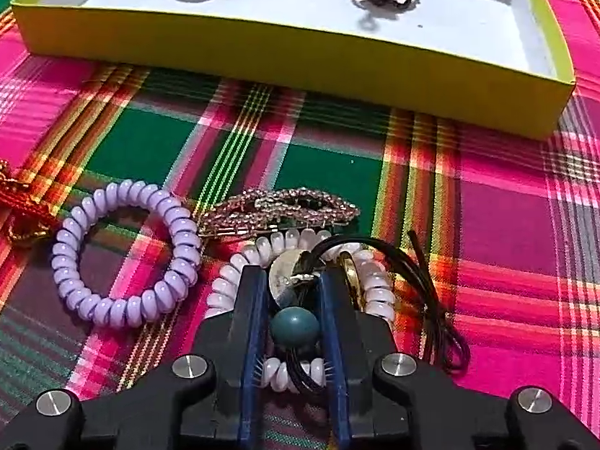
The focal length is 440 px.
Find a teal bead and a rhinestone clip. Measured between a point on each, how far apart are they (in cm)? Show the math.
Teal bead: pixel (296, 325), depth ≈ 11.1 cm
Rhinestone clip: pixel (278, 208), depth ≈ 14.6 cm
Difference across the image ≈ 2.8 cm
Depth difference = 14.6 − 11.1 = 3.5 cm
Distance = √(difference across the image² + depth difference²) = √(2.8² + 3.5²) = 4.5 cm
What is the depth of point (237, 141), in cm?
17.5
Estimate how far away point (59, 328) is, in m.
0.122
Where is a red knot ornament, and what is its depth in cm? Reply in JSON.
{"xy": [18, 201], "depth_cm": 13.2}
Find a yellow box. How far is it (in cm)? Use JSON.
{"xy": [292, 53], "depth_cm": 17.8}
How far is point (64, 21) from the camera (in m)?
0.195
